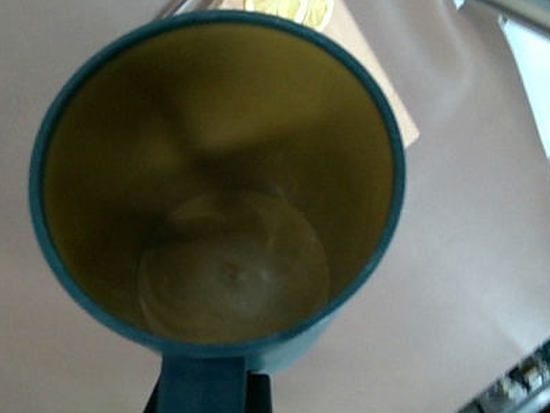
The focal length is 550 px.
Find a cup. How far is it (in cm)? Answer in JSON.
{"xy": [219, 156], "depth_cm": 17.8}
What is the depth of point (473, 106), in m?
0.731
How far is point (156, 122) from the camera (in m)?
0.152
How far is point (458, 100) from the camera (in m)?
0.708
